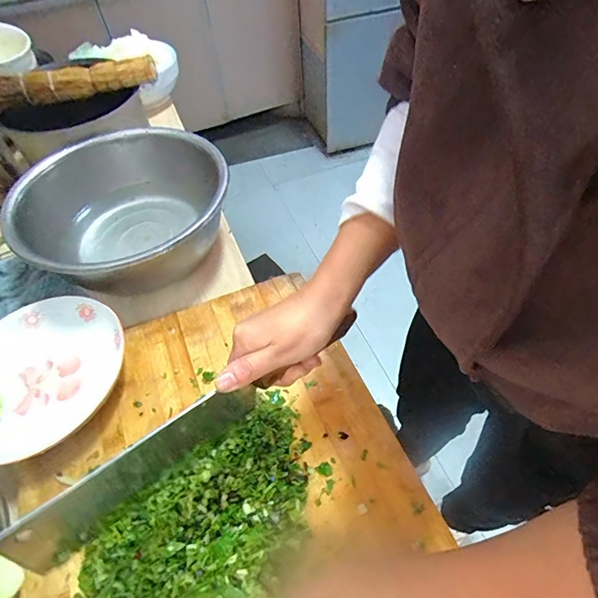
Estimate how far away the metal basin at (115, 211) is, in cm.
55.5
